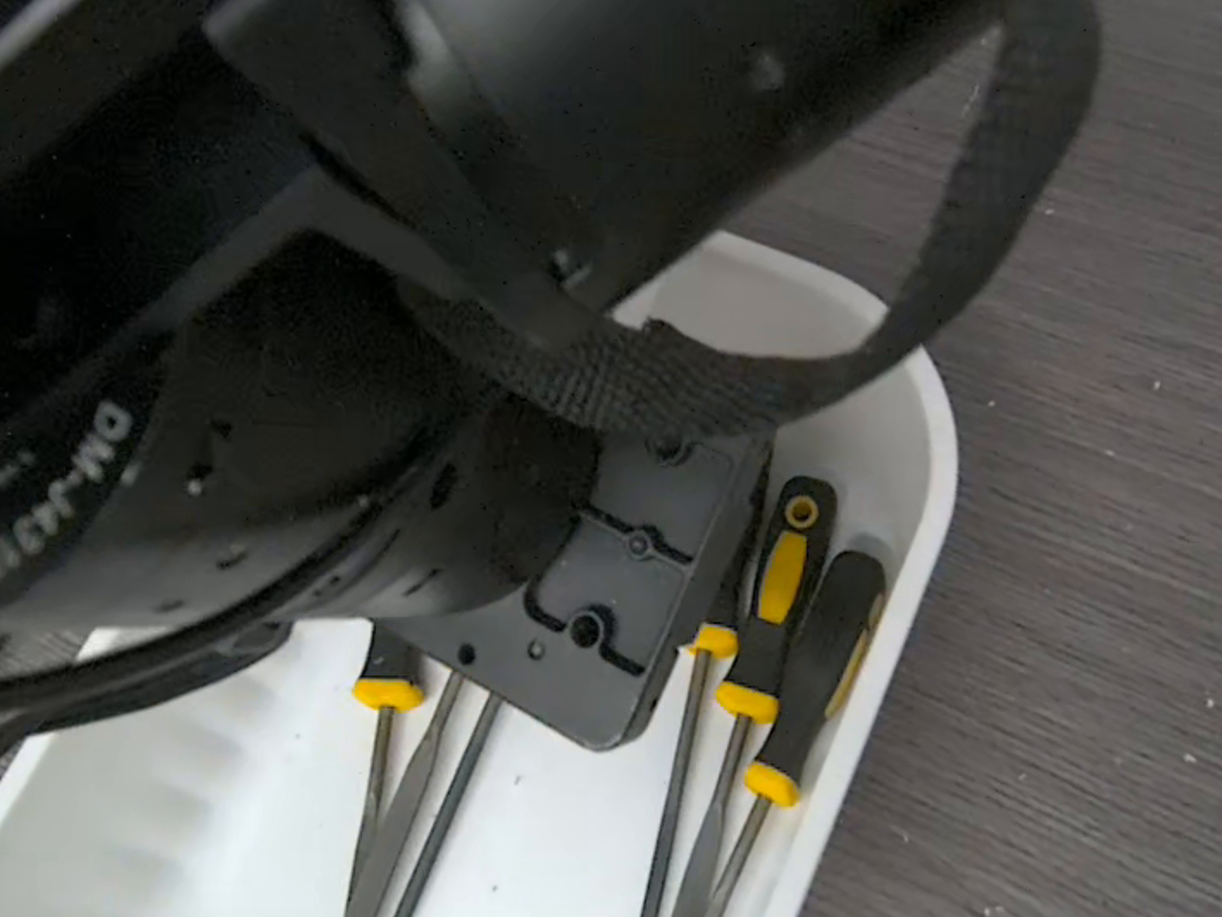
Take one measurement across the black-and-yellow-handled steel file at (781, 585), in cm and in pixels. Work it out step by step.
Actual size ≈ 5.9 cm
Edges: (741, 717), (815, 480)
Size in pixels = √((815 - 741)² + (717 - 480)²) = 248 px
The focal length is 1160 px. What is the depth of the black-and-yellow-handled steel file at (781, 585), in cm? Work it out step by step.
Depth = focal length × actual size / size in pixels = 1160 × 5.9 / 248 = 27.6 cm
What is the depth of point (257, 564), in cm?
11.9
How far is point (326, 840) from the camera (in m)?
0.30
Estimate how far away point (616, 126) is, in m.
0.09
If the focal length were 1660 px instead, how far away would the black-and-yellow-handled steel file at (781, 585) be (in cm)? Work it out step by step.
Depth = focal length × actual size / size in pixels = 1660 × 5.9 / 248 = 39.5 cm
